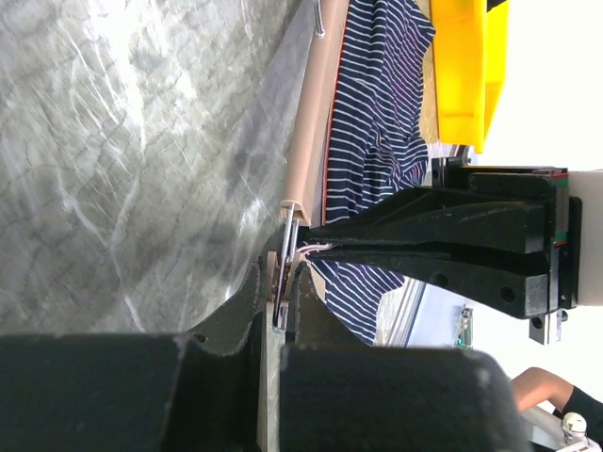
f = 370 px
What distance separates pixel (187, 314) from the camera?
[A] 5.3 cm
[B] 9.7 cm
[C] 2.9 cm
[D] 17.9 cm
D
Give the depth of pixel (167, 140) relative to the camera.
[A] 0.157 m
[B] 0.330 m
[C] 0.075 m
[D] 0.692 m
A
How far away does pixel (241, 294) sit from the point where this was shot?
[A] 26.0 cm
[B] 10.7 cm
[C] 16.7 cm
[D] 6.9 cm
B
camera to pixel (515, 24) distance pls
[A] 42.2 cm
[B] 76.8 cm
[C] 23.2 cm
B
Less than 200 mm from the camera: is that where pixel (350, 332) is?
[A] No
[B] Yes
B
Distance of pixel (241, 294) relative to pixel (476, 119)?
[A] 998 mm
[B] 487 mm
B
